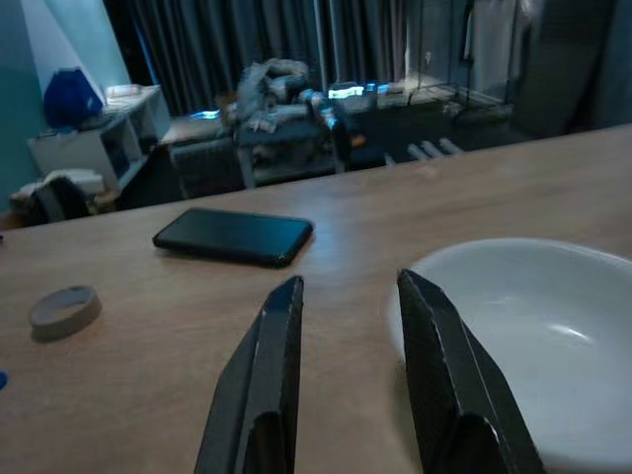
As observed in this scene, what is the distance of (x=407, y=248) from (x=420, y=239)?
0.058ft

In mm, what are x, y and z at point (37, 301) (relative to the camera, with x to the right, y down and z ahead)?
(-249, 57, 357)

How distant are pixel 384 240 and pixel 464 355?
300 millimetres

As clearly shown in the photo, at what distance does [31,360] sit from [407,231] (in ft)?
1.04

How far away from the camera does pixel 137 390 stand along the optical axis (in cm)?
25.5

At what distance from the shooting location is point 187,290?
34.0 cm

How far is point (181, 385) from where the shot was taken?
0.25 m

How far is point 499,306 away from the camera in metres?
0.26

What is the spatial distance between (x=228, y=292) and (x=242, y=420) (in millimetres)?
273

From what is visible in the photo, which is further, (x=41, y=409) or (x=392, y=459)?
(x=41, y=409)

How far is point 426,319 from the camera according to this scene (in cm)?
8.5

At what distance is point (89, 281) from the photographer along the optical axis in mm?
372

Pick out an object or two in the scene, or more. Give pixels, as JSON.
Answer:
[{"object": "small grey tape ring", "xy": [65, 306]}]

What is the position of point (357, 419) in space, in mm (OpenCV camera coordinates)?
(20, 96, 214)

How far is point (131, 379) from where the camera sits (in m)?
0.26

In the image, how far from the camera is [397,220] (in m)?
0.40

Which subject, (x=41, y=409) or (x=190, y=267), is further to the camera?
(x=190, y=267)
